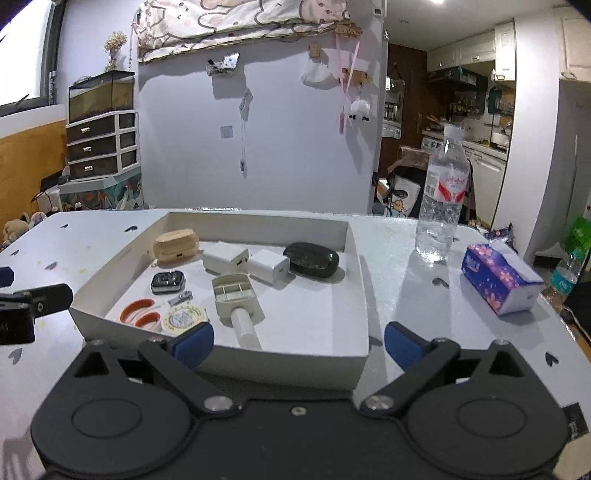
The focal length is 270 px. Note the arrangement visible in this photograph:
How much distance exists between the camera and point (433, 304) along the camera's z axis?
31.9cm

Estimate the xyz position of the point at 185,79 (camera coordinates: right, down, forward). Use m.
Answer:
(-0.500, -0.765, 0.935)

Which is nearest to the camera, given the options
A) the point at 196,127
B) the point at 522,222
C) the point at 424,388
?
the point at 424,388

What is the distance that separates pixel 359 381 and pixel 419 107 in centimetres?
331.4

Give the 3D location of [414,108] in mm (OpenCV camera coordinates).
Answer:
(1312, -1708, 2663)

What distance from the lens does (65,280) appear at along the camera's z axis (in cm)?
31.6

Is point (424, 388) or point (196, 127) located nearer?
point (424, 388)

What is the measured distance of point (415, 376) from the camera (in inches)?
2.51

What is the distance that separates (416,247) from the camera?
1.434ft

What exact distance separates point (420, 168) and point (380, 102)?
33.2 centimetres

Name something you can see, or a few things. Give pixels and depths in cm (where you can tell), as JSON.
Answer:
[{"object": "tan earbud case", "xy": [176, 242], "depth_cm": 37.0}, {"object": "round tape", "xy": [183, 318], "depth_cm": 25.7}, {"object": "white shallow box", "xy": [360, 281], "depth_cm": 27.8}, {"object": "water bottle", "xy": [441, 199]}, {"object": "black mouse", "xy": [311, 258], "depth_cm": 35.8}, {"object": "smartwatch", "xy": [168, 282], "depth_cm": 31.6}]

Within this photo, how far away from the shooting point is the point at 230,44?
0.838 metres

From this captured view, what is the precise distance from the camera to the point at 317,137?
1072 mm

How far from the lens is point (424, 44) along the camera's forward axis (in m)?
2.096

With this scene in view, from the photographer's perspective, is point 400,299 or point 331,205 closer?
point 400,299

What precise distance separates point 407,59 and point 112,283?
3391mm

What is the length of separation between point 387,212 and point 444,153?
88.4 centimetres

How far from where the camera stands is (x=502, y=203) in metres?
1.446
